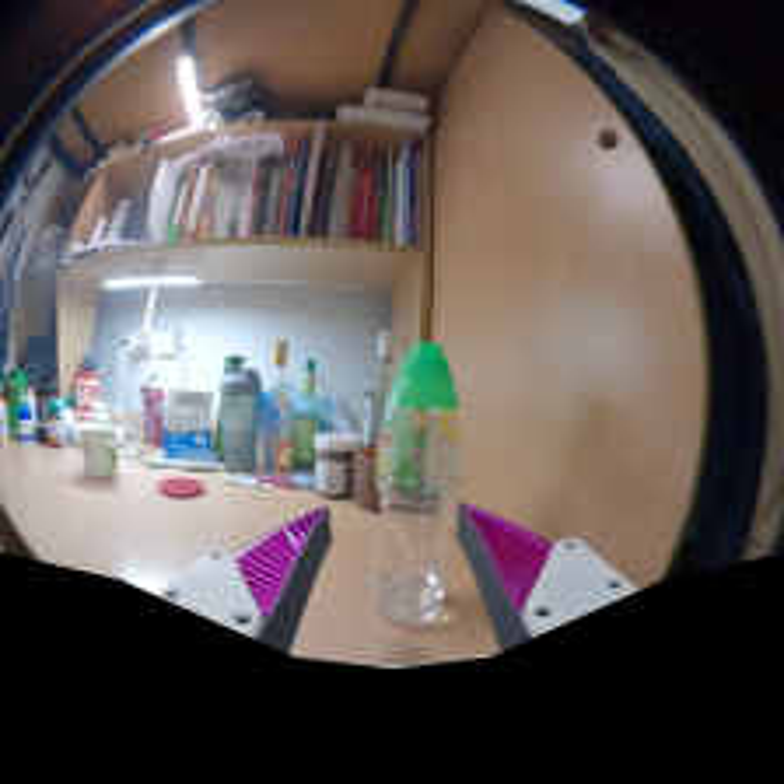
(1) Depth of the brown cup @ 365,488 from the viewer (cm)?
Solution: 46.8 centimetres
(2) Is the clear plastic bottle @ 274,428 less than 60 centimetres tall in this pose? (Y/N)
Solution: Y
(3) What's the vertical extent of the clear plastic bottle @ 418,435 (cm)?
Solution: 21.7 centimetres
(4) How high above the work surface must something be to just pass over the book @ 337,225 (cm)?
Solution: 72.2 centimetres
